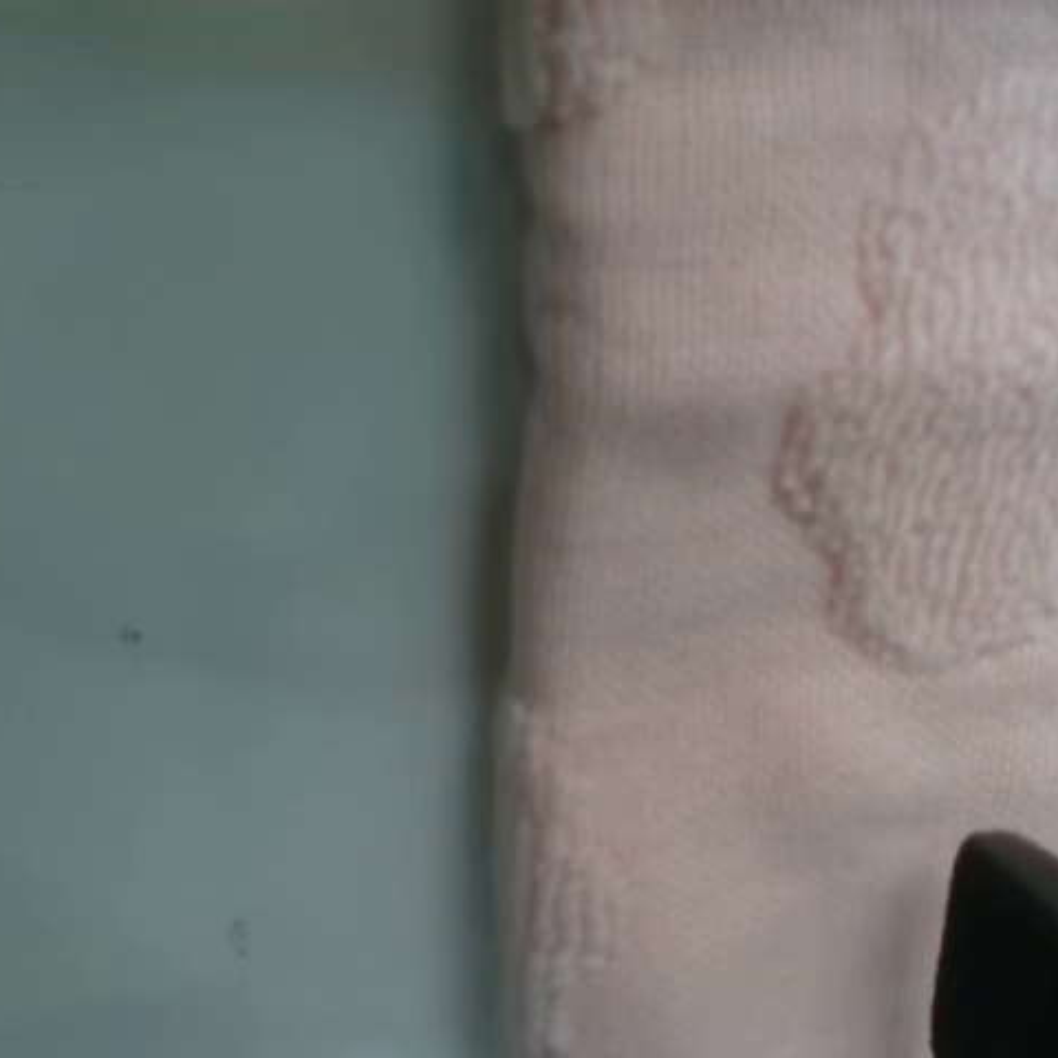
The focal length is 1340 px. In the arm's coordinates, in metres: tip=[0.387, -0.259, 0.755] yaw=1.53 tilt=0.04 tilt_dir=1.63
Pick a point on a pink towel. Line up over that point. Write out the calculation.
Pink towel: pixel (805, 627)
Where the gripper would land: (416, 803)
Gap right in the image ≈ 0.034 m
Gap up in the image ≈ 0.021 m
Image right, in the arm's axes = (cos(yaw), sin(yaw)) = (cos(1.53), sin(1.53)) = (0.041, 0.999)
Image up, in the arm's axes = (-sin(yaw), cos(yaw)) = (-0.999, 0.041)
Move = gap right · image right + gap up · image up = 0.034 · (0.041, 0.999) + 0.021 · (-0.999, 0.041) = (-0.020, 0.035) m
Goal = tip + move = (0.387, -0.259) + (-0.020, 0.035) = (0.367, -0.224) m
Length of the move = √((-0.020)² + 0.035²) = 0.040 m
Lined up before the move (within 0.02 m)? 0.040 ≥ 0.02, so no
